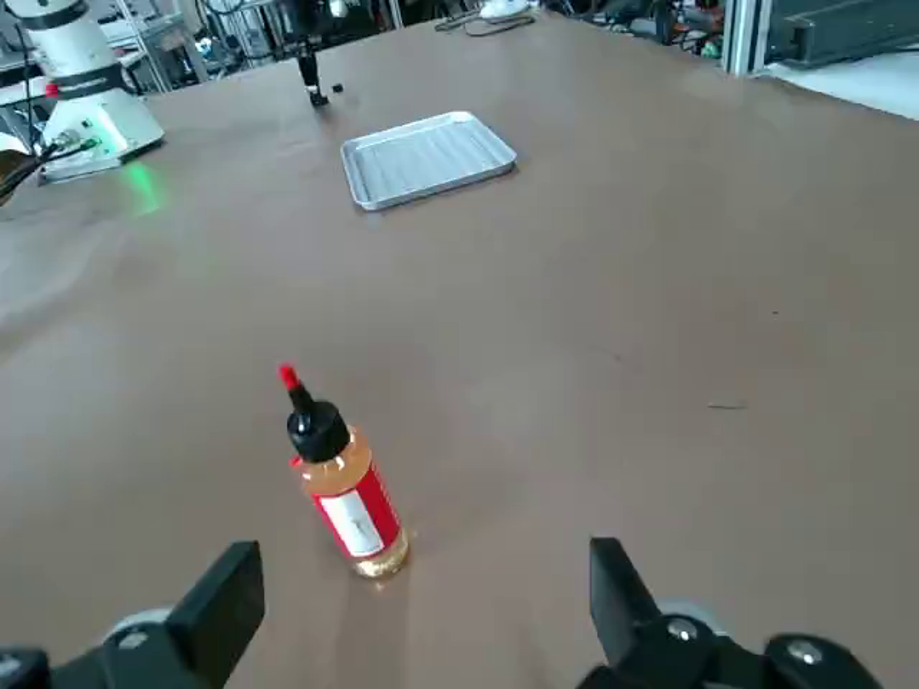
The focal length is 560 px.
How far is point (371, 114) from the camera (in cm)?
97.6
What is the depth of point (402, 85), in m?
1.093
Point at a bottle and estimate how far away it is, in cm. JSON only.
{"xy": [333, 465], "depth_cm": 23.2}
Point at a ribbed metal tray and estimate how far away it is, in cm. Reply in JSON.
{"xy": [428, 157], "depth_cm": 73.2}
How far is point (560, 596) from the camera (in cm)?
25.4
